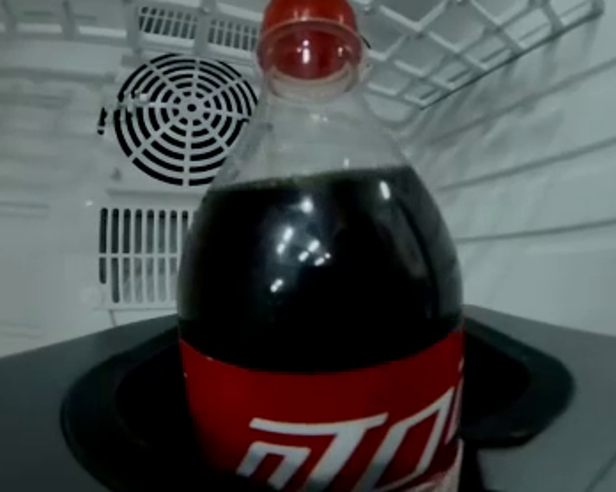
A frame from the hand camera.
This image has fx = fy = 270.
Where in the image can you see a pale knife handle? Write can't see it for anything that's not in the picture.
can't see it
how far is it the surface at [193, 84] to the surface at [464, 176]
I need it in centimeters.
The segment joining the surface at [193, 84] and the surface at [464, 176] has a length of 18.7 centimetres.
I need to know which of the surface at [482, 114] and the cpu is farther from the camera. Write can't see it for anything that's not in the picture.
can't see it
Find the dark cola bottle. Give the pixel, then the depth in centimeters. Write can't see it for anything that's not in the picture.
[319, 356], 7.4 centimetres
